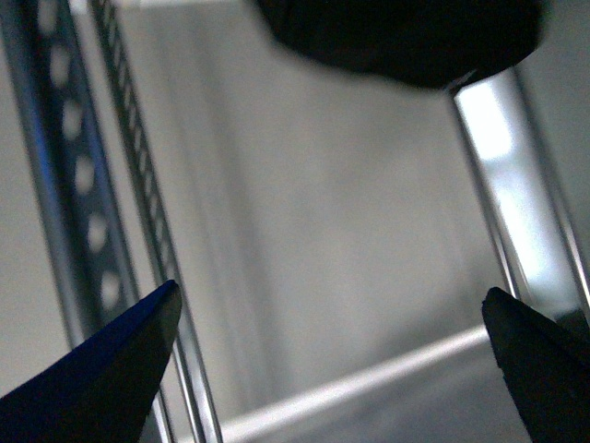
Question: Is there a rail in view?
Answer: yes

